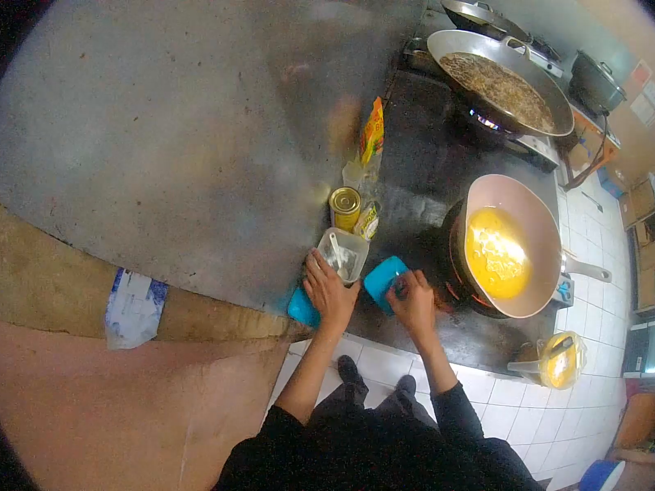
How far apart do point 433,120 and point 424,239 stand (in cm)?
41.9

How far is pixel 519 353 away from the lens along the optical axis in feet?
1.689

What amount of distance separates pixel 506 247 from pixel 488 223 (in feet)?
0.239

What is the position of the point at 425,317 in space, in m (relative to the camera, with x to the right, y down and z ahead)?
(0.174, 0.129, 0.412)

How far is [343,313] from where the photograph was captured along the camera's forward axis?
1.565ft

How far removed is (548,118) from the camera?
0.524 metres

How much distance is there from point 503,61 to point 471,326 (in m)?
1.052

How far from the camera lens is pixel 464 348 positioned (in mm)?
546

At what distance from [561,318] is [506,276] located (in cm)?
158.0

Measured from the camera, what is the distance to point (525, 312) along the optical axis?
1.288 ft

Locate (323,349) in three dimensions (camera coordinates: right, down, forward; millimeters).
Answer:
(-8, 184, 420)

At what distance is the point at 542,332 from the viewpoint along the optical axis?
0.523 meters

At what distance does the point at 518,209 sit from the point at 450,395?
18.03 inches

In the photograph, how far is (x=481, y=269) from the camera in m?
0.479

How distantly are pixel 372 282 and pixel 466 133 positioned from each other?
0.624m

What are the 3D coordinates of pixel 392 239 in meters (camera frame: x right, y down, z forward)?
(0.173, -0.017, 0.663)

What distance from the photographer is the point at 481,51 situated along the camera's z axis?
2.096 feet

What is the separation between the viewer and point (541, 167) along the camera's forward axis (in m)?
0.698
